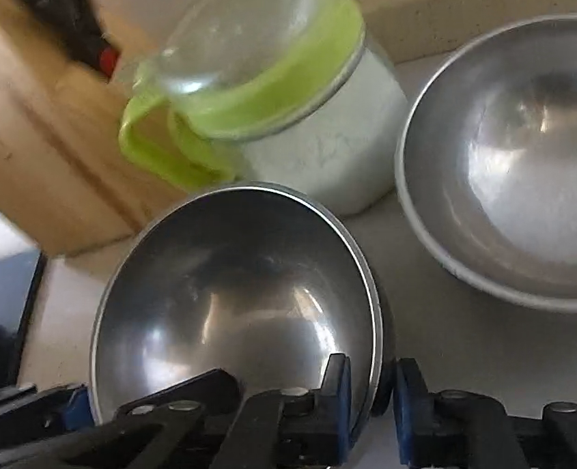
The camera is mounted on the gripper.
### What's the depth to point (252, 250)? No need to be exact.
Approximately 18 cm.

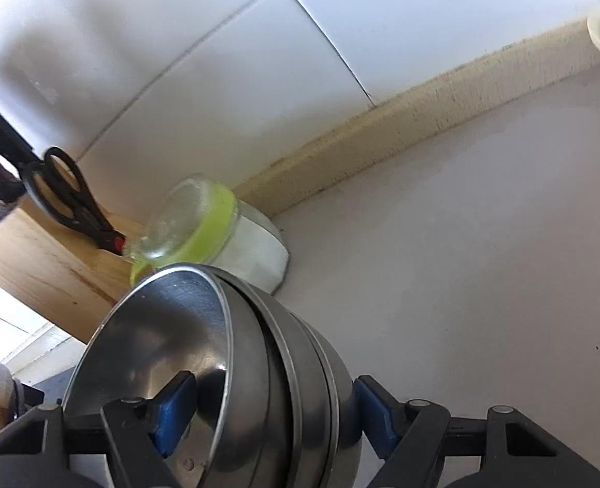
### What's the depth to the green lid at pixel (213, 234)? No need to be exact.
Approximately 26 cm.

